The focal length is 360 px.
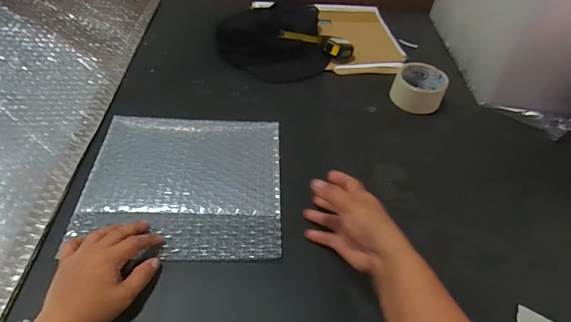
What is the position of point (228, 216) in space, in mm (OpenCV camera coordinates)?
(-72, 70, 457)

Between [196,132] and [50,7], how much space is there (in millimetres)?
400

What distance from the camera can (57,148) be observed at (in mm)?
498

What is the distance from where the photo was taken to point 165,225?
0.442 m

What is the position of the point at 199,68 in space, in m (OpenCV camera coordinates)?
(-0.162, -0.174, 0.681)

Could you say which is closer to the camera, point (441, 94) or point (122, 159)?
point (122, 159)

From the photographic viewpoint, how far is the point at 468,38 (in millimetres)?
695

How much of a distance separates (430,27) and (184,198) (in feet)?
2.353

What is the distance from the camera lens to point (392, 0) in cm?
91.7

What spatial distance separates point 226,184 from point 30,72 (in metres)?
0.366

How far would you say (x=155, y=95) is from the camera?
2.047 ft

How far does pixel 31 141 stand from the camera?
486 millimetres

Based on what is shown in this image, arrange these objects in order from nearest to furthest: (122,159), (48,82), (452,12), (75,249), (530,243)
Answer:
(75,249), (530,243), (122,159), (48,82), (452,12)

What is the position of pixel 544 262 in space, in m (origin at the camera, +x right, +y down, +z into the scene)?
(0.307, 0.120, 0.429)

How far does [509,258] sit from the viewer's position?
0.436m

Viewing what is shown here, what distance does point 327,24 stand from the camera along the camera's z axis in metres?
0.798

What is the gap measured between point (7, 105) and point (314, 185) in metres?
0.448

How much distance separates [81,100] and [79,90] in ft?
0.078

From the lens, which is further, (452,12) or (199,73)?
(452,12)

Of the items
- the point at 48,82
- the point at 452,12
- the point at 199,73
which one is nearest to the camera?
the point at 48,82

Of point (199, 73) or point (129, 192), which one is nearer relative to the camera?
point (129, 192)

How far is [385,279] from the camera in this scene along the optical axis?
1.113ft

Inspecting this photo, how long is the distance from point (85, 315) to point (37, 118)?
0.318 metres
